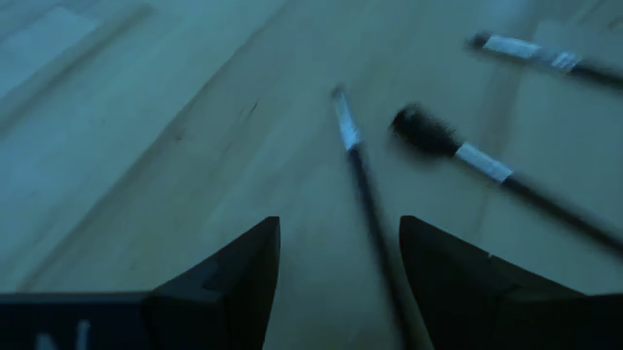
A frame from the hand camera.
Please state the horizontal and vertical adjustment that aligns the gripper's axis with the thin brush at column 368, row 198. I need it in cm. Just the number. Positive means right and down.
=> [1.2, -0.2]
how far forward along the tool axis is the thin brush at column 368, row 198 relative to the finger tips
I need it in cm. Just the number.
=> 2.4
